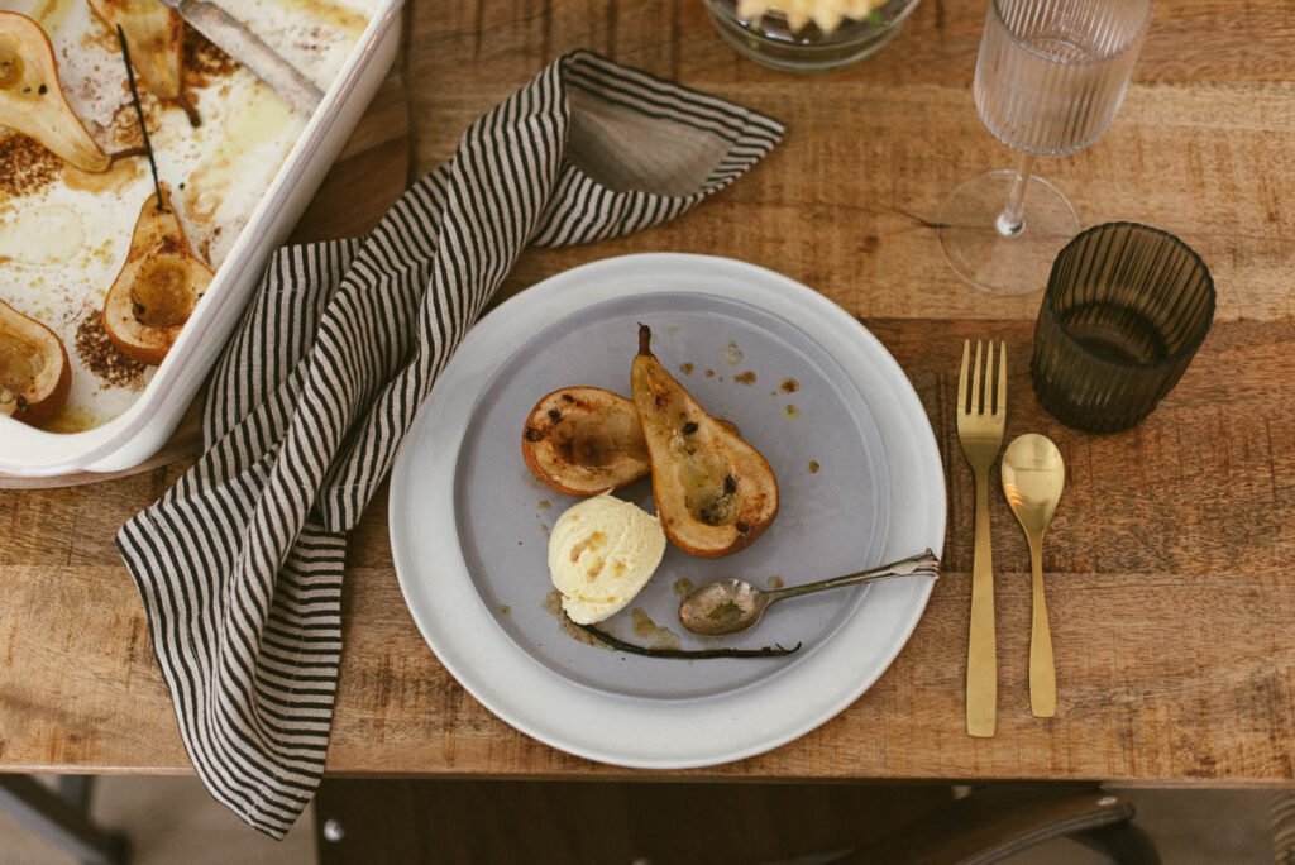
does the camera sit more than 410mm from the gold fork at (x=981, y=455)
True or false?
true
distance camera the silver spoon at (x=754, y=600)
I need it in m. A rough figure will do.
0.91m
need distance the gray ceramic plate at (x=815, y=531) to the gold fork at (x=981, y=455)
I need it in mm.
95mm
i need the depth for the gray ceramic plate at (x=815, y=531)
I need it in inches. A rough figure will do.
37in
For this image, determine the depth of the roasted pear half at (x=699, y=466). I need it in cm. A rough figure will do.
92cm
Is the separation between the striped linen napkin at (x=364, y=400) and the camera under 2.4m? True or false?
true
